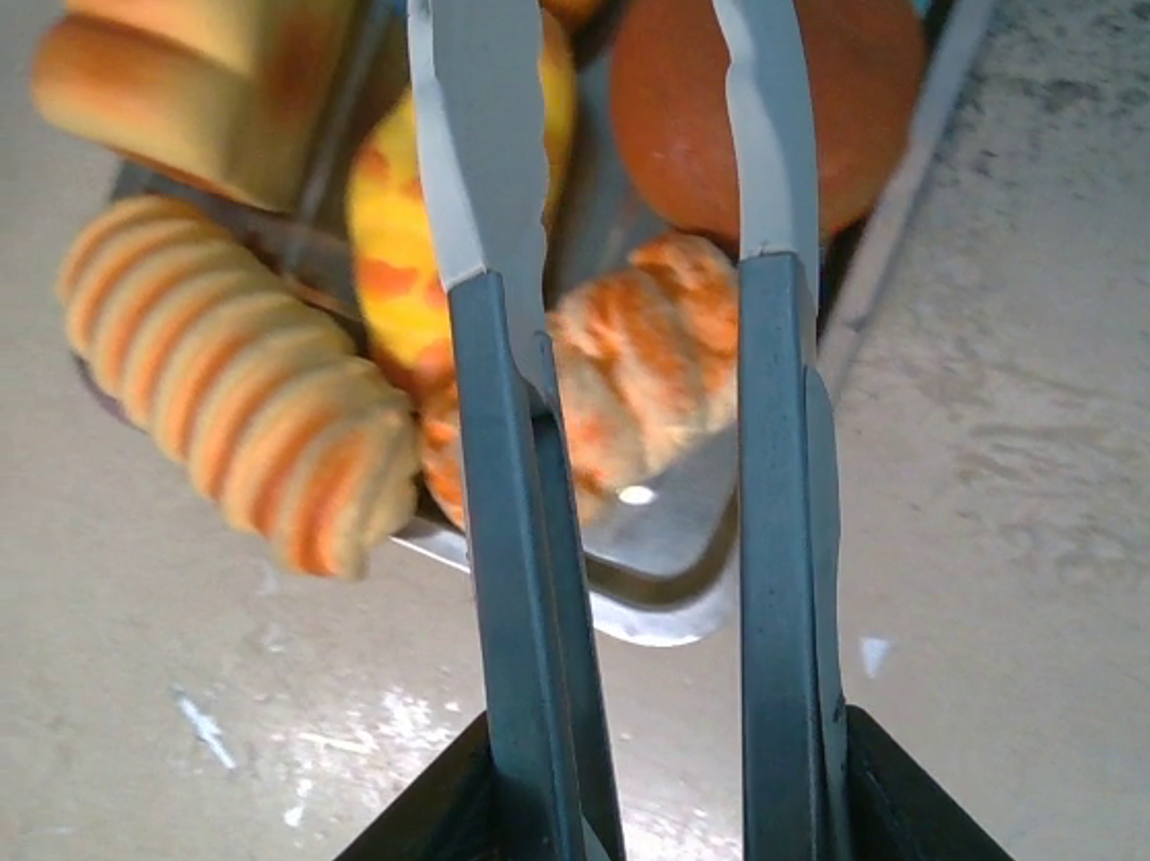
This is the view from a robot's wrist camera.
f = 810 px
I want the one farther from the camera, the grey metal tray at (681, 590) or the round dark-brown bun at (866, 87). The grey metal tray, by depth.
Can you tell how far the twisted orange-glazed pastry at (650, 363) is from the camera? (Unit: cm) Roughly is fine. Roughly 22 cm from the viewpoint.
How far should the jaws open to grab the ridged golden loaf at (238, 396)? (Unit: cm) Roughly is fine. Something like 6 cm.
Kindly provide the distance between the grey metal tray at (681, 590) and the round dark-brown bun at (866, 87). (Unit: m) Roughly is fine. The distance is about 0.16 m.
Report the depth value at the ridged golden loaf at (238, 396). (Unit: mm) Somewhere near 228 mm.
